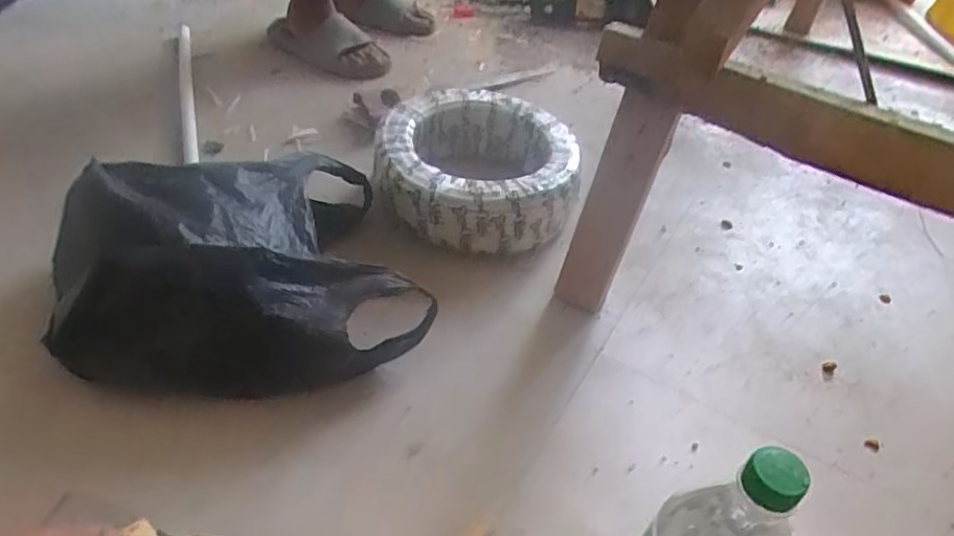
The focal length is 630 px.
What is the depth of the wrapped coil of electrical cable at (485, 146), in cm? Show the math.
Endpoints: (373, 170), (581, 170)
Real size ≈ 29.9 cm
Size in pixels = 581 - 373 = 208 px
Depth = focal length * real size / size in pixels = 630 * 29.9 / 208 = 90.6 cm
